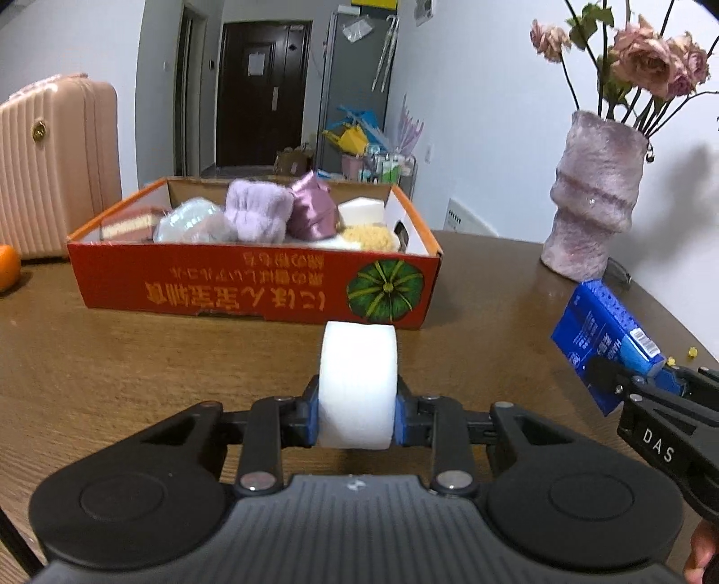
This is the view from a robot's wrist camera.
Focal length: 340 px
1. An arrow drawn on the photo from the white foam roll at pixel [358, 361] to the tissue pack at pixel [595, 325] points which way horizontally, right or left?
right
2. If a background remover erased everything farther away than the nearer of the white foam block at pixel [358, 211] and the tissue pack, would the white foam block at pixel [358, 211] survive?
no
3. To push the tissue pack closer to the white foam block at pixel [358, 211], which way in the camera image should the gripper shove it, right or left?
left
4. First claim: the white foam roll is not nearer the camera than the white foam block at pixel [358, 211]. Second claim: the white foam block at pixel [358, 211] is not nearer the camera than the white foam roll. Which is mistaken, the second claim or the first claim?
the first claim
